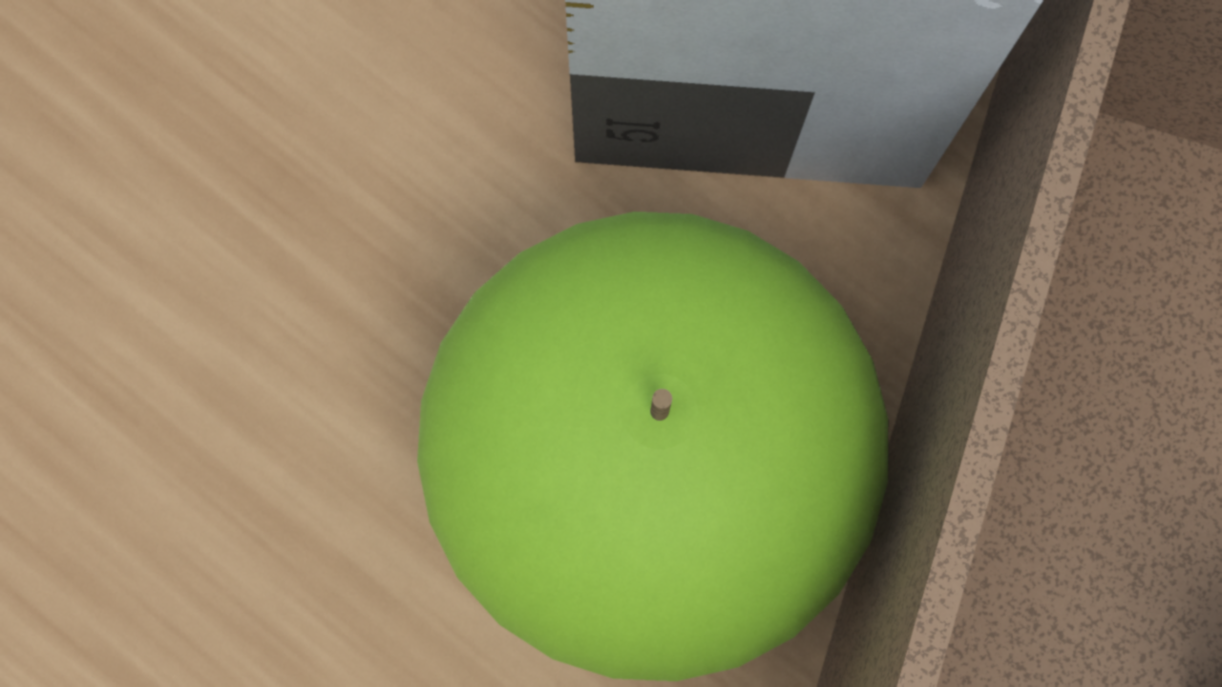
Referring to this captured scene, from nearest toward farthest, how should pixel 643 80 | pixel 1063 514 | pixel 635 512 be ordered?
1. pixel 635 512
2. pixel 643 80
3. pixel 1063 514

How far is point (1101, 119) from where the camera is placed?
0.941ft

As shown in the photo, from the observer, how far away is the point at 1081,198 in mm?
284

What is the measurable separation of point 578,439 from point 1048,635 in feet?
0.326

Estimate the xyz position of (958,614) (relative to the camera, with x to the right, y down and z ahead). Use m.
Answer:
(0.057, 0.044, 0.270)

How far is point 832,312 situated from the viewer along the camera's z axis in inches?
9.16

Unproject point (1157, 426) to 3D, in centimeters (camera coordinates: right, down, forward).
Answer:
(9.1, 1.4, 27.6)

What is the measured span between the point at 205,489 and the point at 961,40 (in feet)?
0.470

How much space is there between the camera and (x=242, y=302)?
0.283m

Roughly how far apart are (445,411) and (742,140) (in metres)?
0.073

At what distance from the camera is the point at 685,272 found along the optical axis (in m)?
0.223

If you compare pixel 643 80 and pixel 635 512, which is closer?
pixel 635 512

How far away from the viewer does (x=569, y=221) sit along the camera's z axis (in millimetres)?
286

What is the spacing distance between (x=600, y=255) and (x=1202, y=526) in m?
0.117

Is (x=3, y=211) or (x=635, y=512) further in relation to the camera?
(x=3, y=211)

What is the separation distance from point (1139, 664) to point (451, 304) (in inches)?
5.06

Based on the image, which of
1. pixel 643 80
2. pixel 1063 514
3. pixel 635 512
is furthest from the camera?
pixel 1063 514

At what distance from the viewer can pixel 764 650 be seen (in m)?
0.234

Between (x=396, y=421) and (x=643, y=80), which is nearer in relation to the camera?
(x=643, y=80)

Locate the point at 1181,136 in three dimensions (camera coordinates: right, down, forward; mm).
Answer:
(99, -36, 286)

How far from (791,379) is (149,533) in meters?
0.118

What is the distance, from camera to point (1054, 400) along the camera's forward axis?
0.909ft

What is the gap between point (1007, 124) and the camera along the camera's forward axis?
25.8 cm
